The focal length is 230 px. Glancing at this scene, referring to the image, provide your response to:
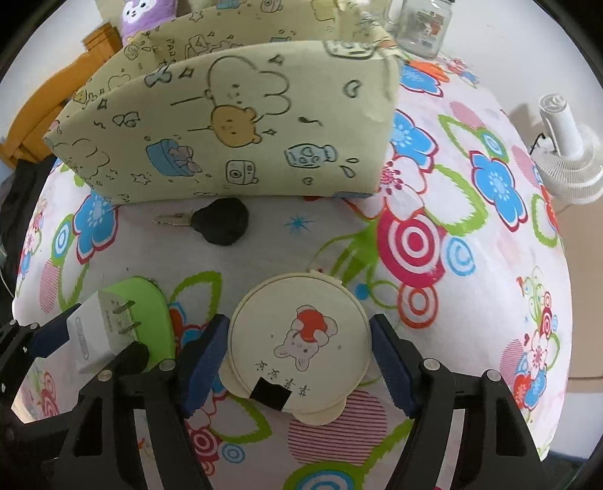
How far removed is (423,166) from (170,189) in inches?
7.06

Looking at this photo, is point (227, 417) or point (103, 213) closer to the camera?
point (227, 417)

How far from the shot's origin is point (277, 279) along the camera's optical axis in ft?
0.382

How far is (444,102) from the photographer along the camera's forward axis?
0.180 m

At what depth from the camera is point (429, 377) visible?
64 millimetres

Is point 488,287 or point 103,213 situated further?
point 103,213

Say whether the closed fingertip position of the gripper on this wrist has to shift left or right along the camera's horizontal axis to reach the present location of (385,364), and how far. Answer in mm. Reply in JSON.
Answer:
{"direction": "right", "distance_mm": 36}

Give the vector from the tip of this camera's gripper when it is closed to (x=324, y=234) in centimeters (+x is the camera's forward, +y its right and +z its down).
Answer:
(0.6, 1.3, -5.0)

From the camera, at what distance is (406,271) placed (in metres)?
0.128

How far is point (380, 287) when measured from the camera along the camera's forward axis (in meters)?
0.126

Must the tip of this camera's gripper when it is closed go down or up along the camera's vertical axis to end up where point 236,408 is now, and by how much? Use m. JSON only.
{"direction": "down", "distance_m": 0.048}

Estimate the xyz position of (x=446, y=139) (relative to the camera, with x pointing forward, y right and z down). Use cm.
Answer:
(16.0, 13.4, -10.8)

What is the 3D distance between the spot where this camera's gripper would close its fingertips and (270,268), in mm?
35

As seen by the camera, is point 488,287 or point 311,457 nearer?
point 311,457

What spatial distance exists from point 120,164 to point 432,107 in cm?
27.3

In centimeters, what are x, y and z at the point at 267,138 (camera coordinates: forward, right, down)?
(8.7, -1.4, -5.0)

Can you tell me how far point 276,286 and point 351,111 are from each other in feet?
0.284

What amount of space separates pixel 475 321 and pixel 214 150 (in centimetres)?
18.1

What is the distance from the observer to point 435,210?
0.456 ft

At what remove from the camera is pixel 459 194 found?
0.470ft

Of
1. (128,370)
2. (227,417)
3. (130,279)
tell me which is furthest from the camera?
(130,279)

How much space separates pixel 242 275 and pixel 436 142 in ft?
0.625

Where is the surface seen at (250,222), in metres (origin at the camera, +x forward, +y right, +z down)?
(0.137, -0.030, -0.021)

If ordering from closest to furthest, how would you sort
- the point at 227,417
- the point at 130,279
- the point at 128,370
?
the point at 128,370 → the point at 227,417 → the point at 130,279

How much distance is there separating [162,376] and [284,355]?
0.191ft

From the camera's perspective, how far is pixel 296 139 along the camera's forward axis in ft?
0.288

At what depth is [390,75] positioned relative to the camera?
55 millimetres
